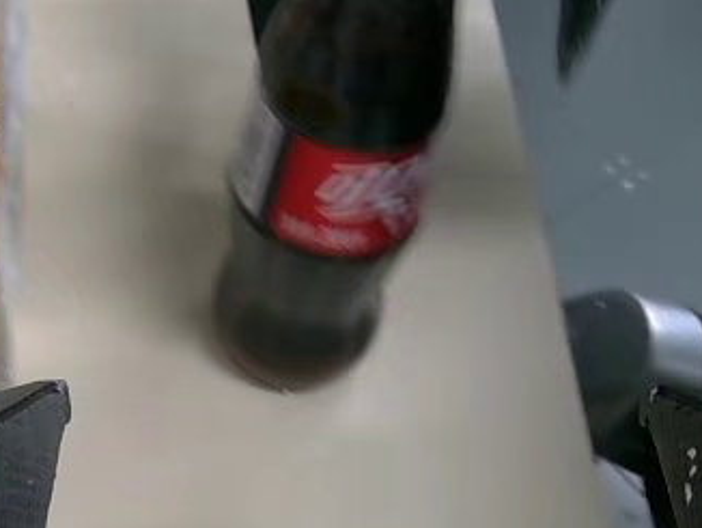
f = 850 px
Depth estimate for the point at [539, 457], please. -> 27.9cm
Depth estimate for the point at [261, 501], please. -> 24.7cm
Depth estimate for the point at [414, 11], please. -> 18.6cm
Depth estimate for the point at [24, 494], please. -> 8.3cm
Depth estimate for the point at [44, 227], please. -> 28.9cm
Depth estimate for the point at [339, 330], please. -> 25.0cm
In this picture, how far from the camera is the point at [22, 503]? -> 8.2cm
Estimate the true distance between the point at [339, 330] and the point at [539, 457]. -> 8.3cm
